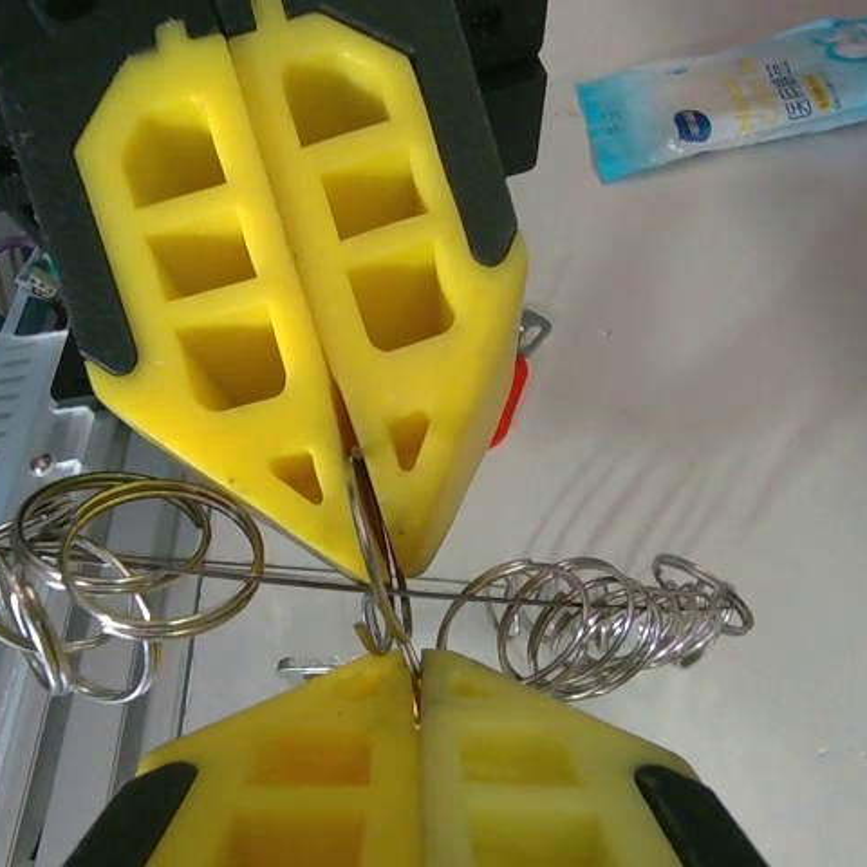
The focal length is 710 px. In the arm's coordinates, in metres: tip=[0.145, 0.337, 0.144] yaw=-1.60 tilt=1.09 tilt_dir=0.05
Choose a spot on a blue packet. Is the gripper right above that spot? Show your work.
Blue packet: at (829, 73)
Where the gripper would land: (482, 819)
Offset right in the image ≈ 0.185 m
Offset up in the image ≈ 0.313 m
Image right, in the arm's axes = (cos(yaw), sin(yaw)) = (cos(-1.60), sin(-1.60)) = (-0.029, -1.000)
Image up, in the arm's axes = (-sin(yaw), cos(yaw)) = (1.000, -0.029)
Move = offset right × image right + offset up × image up = 0.185 × (-0.029, -1.000) + 0.313 × (1.000, -0.029) = (0.308, -0.194) m
Target = tip + move = (0.145, 0.337) + (0.308, -0.194) = (0.453, 0.143) m
Distance to move = √(0.308² + (-0.194)²) = 0.364 m
Lined up (within 0.02 m)? 0.364 ≥ 0.02, so no
